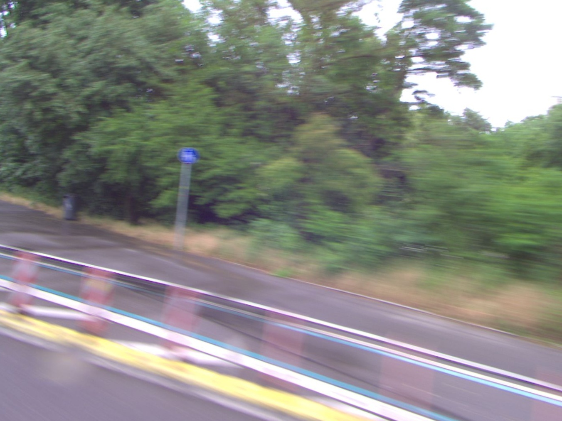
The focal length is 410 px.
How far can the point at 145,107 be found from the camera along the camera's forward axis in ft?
46.4

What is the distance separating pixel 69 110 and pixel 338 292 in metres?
10.3

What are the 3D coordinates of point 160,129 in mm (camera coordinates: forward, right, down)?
(12098, -3427, -2232)

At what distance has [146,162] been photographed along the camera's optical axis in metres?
12.1

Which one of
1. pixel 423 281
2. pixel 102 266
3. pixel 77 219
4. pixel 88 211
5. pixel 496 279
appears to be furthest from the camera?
pixel 88 211

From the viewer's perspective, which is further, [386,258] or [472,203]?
[386,258]

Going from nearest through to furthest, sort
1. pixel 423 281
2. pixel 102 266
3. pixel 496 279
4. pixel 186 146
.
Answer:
1. pixel 496 279
2. pixel 423 281
3. pixel 102 266
4. pixel 186 146

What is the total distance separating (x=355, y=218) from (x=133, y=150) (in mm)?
6777

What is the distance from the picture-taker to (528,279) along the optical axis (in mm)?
7150

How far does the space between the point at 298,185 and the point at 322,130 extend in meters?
2.92

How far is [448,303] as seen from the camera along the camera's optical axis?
703cm

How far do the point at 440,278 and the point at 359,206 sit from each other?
3328 mm

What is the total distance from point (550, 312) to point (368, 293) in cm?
310

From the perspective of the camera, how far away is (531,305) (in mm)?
6267

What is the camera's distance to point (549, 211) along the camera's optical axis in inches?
274

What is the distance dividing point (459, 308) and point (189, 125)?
354 inches

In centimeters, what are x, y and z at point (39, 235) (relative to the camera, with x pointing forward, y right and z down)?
(1155, -646, 66)

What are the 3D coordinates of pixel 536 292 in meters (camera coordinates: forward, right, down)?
(6.52, 4.26, 1.31)

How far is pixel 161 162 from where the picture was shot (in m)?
11.8

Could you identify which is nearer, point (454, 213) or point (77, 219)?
point (454, 213)

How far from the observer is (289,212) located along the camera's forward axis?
10803 mm

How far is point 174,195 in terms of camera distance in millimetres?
12373

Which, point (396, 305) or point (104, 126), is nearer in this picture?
point (396, 305)
